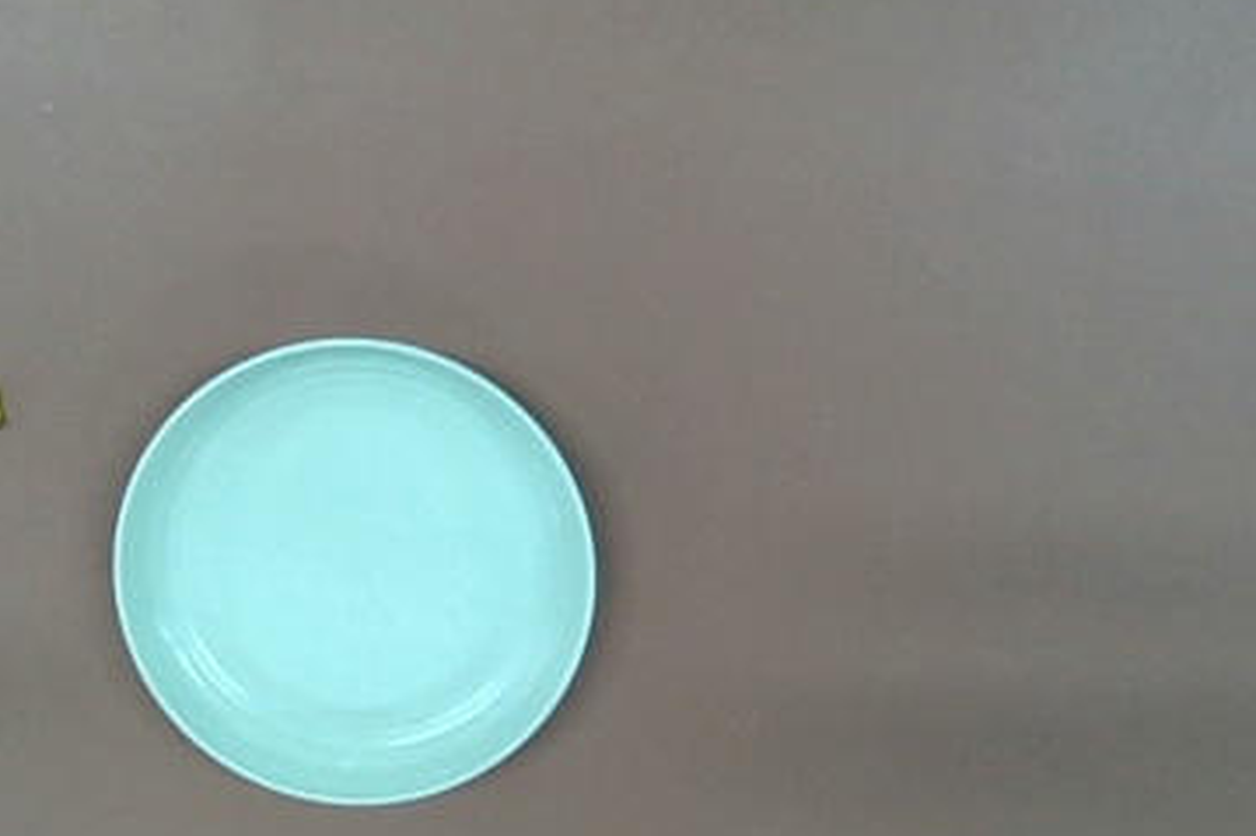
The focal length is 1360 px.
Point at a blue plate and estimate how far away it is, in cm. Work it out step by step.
Location: (351, 533)
Edges: (117, 571), (593, 571)
Size in pixels = 593 - 117 = 476 px
True size ~ 19.7 cm
Depth = focal length * true size / size in pixels = 1360 * 19.7 / 476 = 56.3 cm
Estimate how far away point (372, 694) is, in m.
0.585
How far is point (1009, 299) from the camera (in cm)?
55.2
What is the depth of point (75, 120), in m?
0.554
